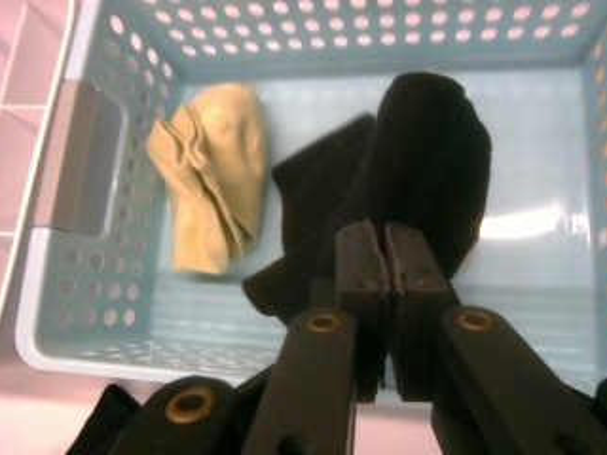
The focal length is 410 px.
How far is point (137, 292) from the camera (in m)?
0.251
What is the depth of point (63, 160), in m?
0.207
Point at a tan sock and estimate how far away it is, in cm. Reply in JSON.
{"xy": [213, 179], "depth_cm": 21.4}
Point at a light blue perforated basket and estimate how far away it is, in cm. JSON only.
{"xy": [317, 29], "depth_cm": 24.4}
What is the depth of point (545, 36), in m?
0.236
